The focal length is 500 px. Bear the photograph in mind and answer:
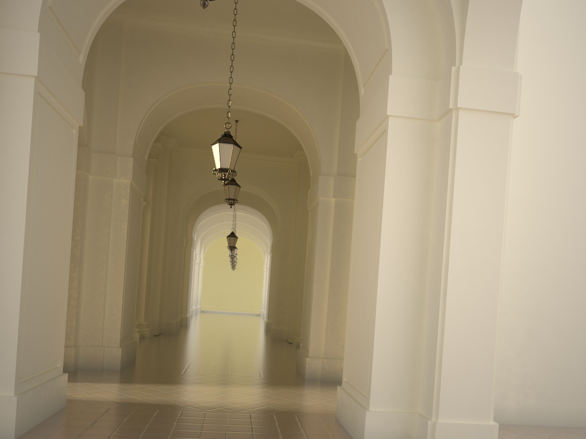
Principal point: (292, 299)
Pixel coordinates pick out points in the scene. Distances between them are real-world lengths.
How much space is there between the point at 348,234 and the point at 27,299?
6156 mm

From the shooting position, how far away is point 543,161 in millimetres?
7040

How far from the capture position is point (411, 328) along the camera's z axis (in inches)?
212

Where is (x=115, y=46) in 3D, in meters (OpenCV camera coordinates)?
(-3.27, -4.69, 9.26)

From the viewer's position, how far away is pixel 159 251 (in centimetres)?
1681

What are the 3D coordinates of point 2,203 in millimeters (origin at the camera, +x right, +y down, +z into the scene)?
(-2848, -939, 4915)

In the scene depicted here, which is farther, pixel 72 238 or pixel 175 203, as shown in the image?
pixel 175 203

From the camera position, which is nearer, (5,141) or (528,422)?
(5,141)

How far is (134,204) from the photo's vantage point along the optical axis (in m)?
9.88

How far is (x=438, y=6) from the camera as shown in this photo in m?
5.28

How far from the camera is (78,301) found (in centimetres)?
905

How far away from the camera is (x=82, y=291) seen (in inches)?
364

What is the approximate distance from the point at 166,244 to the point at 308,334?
30.7 ft

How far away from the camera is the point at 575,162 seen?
7.09m

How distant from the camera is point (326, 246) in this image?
9.84 meters

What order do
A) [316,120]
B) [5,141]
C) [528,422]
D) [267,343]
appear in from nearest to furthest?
[5,141] → [528,422] → [316,120] → [267,343]

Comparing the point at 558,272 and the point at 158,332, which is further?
the point at 158,332

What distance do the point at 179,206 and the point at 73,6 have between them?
40.6 ft

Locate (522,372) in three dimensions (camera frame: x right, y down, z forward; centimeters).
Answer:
(322, 103, 703)

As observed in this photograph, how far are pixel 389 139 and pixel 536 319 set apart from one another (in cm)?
356

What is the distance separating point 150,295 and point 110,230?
7.53 metres

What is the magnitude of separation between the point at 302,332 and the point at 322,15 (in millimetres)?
6242

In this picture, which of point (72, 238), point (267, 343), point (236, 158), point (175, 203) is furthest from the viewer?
point (175, 203)
